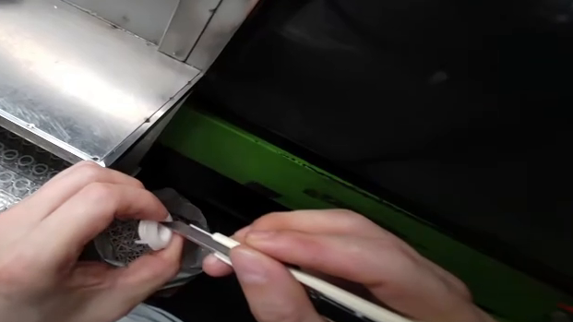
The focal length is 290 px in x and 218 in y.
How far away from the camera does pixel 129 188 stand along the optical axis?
110mm

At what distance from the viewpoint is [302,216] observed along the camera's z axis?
13.7 centimetres

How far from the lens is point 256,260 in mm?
118

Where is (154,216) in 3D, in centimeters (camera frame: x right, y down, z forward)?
(-5.9, 3.5, 12.7)

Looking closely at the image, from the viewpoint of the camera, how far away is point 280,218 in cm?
13.7

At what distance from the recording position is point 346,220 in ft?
0.45

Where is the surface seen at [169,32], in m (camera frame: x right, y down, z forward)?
(-0.090, -0.141, 0.212)

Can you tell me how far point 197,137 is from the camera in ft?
1.93

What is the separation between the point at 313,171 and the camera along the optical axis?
0.59m

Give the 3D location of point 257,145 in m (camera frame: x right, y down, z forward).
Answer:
(-0.053, -0.037, 0.554)

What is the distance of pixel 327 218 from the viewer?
136mm

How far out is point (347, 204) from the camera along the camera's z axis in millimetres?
694
